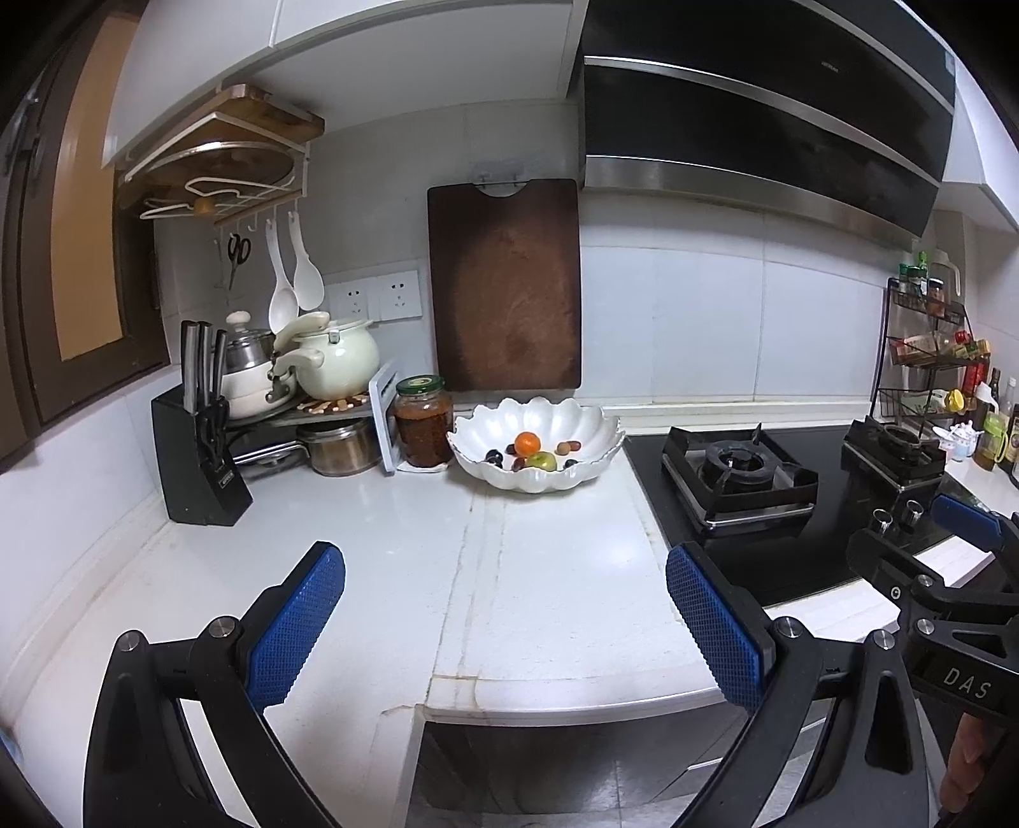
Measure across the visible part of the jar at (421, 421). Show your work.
Actual size ≈ 9.3 cm
Edge pixels: (395, 421), (451, 421)
Size in the image = 451 - 395 = 56 px
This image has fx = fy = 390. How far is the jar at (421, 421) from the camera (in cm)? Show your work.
Distance from the camera = focal length × actual size / size in the image = 390 × 9.3 / 56 = 64.8 cm
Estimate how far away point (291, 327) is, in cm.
57.1
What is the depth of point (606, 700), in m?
0.268
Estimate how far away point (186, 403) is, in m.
0.428
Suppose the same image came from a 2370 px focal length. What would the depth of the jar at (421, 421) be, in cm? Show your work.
Distance from the camera = focal length × actual size / size in the image = 2370 × 9.3 / 56 = 393.6 cm
